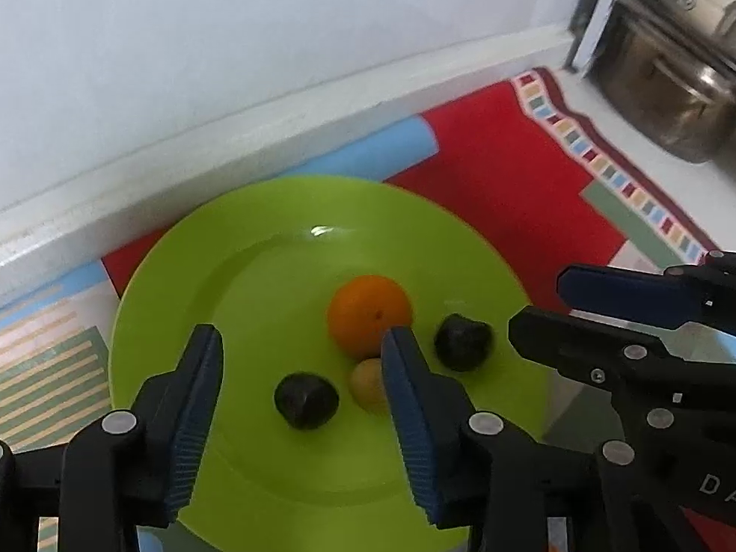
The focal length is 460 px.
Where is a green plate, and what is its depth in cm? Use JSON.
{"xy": [255, 265], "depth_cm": 25.1}
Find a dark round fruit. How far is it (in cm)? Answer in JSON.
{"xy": [305, 399], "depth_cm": 18.6}
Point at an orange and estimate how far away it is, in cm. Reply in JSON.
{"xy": [372, 305], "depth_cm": 20.6}
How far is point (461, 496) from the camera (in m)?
0.07
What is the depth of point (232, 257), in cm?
24.8
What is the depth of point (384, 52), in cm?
29.5
